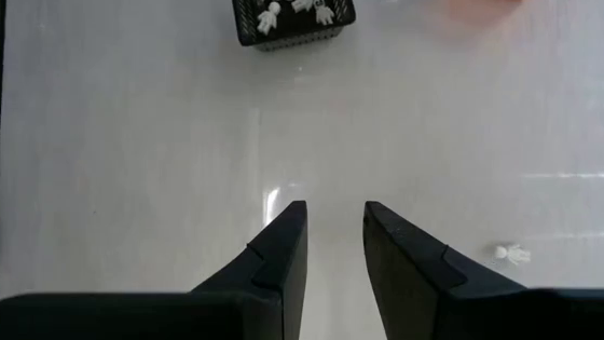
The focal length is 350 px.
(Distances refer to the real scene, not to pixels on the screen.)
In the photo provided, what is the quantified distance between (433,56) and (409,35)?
3.5 cm

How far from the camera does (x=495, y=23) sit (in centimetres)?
37.2

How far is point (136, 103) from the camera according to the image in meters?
0.392

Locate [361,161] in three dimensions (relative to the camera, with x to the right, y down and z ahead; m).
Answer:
(0.062, -0.009, 0.367)

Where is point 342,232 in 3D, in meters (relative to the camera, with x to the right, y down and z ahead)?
(0.041, 0.064, 0.361)

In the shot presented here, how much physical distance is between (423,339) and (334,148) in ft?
1.009

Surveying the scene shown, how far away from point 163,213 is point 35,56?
24.2 cm

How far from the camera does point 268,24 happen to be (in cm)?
37.8

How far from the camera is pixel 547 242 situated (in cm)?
34.5

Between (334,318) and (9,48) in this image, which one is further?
(9,48)

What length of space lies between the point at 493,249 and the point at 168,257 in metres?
0.331

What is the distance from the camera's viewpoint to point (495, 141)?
35.9 cm

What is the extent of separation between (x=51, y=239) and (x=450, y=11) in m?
0.498

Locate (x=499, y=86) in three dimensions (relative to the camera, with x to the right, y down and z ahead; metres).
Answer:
(0.209, -0.088, 0.365)

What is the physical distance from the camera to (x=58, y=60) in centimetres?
40.5

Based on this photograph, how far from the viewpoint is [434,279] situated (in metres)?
0.064

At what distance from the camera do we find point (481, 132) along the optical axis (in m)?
0.361

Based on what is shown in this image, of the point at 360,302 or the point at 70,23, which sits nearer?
the point at 360,302

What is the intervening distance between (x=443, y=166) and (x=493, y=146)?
0.183ft

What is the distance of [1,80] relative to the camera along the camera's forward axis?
1.336ft

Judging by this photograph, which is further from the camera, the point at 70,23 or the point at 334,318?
the point at 70,23
